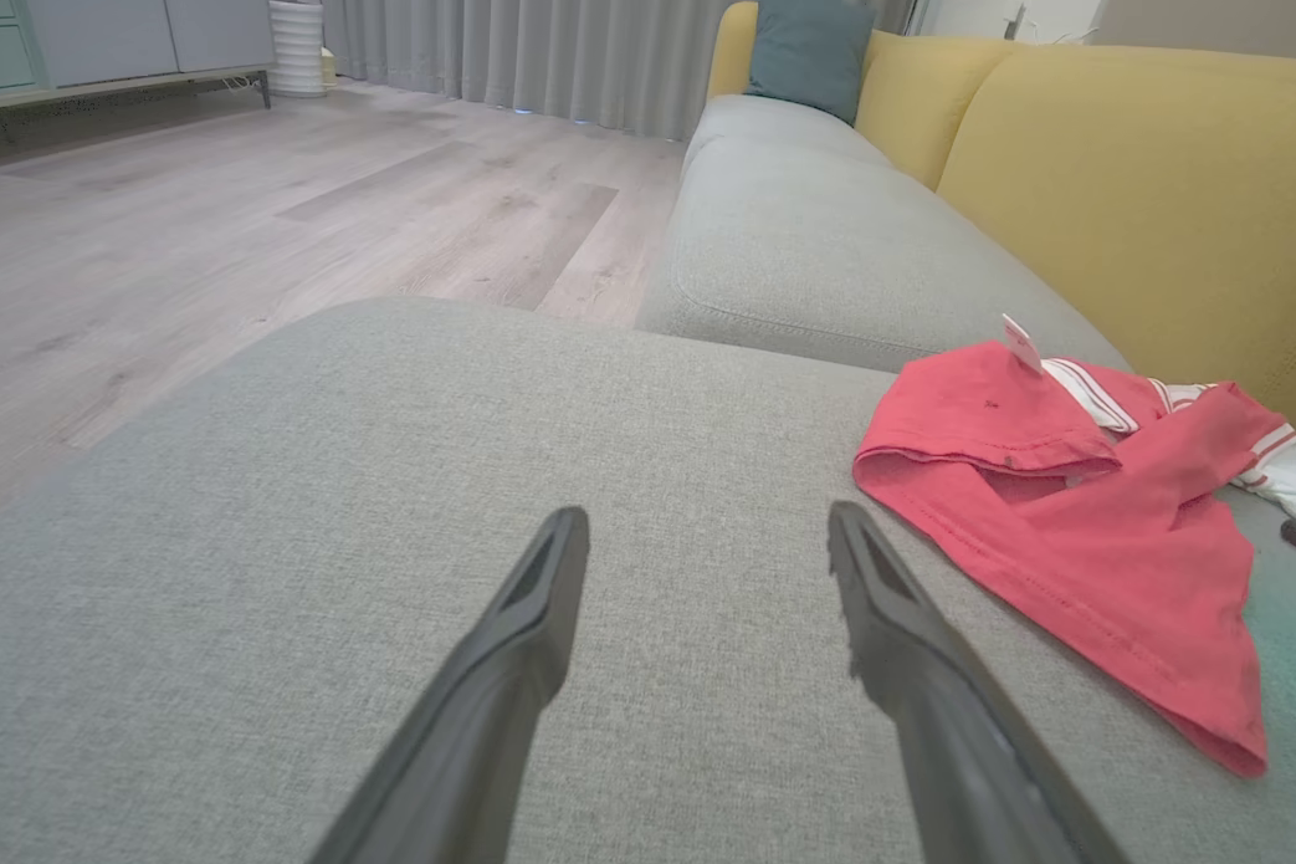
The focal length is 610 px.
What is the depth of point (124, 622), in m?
0.195
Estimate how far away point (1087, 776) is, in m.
0.200
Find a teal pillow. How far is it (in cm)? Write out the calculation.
Position in the image: (812, 29)
Edges: (755, 43), (862, 64)
Span in the image = sqrt((862 - 755)^2 + (64 - 43)^2) = 109 px
Physical span ≈ 43.5 cm
Depth = focal length * physical span / span in the image = 610 * 43.5 / 109 = 243.4 cm
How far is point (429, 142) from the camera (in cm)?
238.6
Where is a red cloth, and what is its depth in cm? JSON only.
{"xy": [1110, 553], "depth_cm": 26.8}
